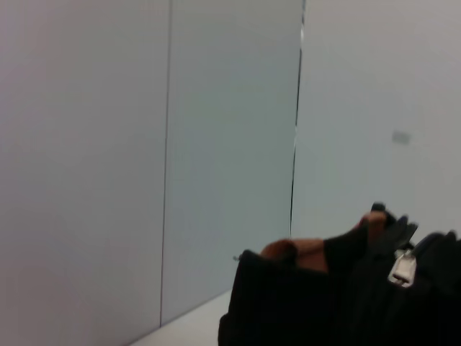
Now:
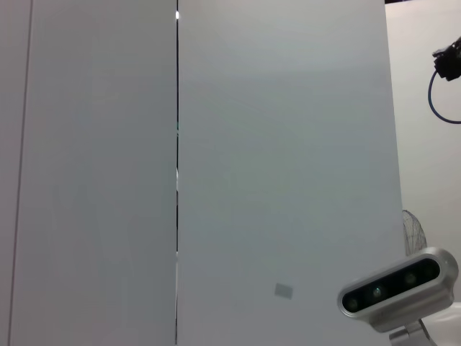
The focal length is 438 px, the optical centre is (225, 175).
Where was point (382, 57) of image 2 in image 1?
out of view
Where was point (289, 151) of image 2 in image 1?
out of view
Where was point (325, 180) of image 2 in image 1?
out of view
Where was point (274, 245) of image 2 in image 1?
[396, 94]
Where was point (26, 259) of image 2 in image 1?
[176, 78]
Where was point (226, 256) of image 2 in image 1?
[345, 105]
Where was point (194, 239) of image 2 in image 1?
[316, 88]
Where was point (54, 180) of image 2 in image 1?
[195, 13]
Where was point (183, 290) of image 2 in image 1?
[302, 134]
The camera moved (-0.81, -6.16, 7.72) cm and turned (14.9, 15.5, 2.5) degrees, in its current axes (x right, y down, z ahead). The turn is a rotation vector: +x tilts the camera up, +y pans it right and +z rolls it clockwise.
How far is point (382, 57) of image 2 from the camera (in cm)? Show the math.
Match in image 1: out of view, so can't triangulate
Estimated depth ≈ 77.3 cm
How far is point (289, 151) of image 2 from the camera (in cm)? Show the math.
Match in image 1: out of view, so can't triangulate
Estimated depth ≈ 79.3 cm
